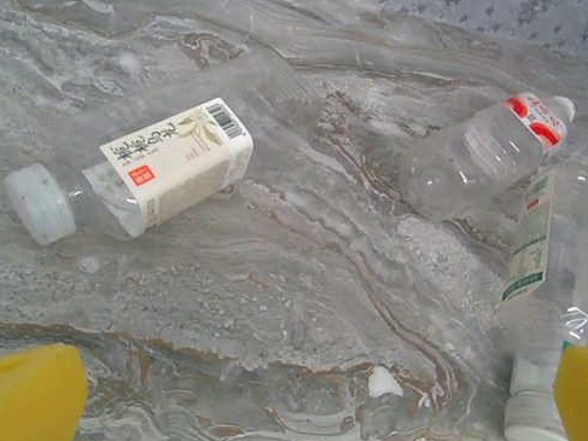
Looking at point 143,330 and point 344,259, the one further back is point 344,259.
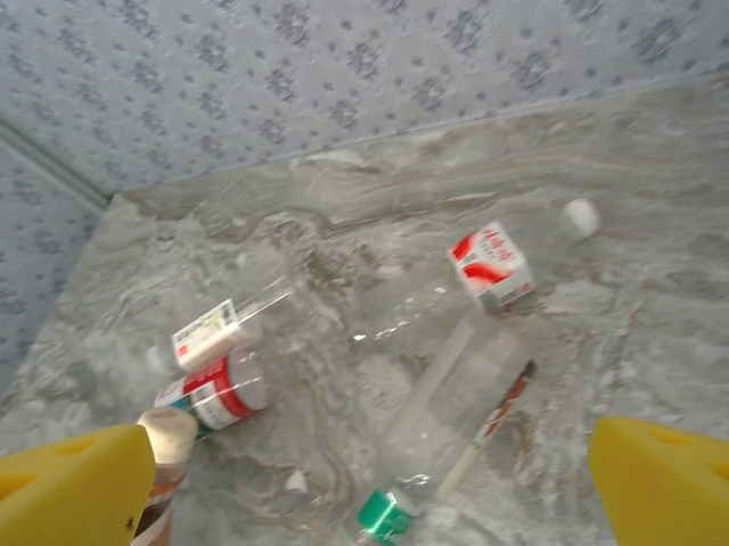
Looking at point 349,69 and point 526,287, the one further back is point 349,69.
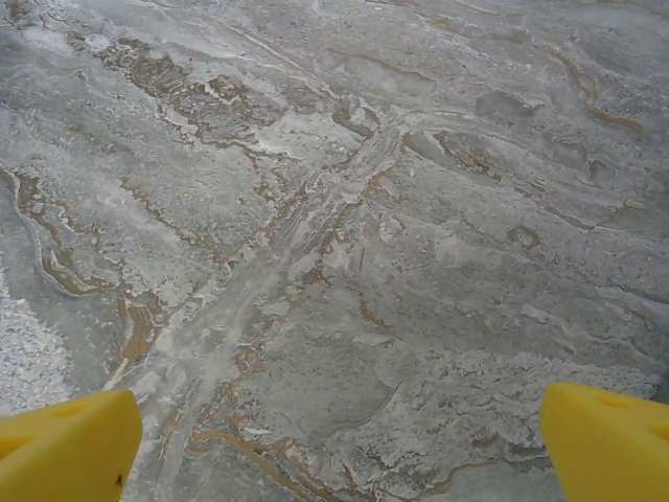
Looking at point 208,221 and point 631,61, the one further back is point 631,61.
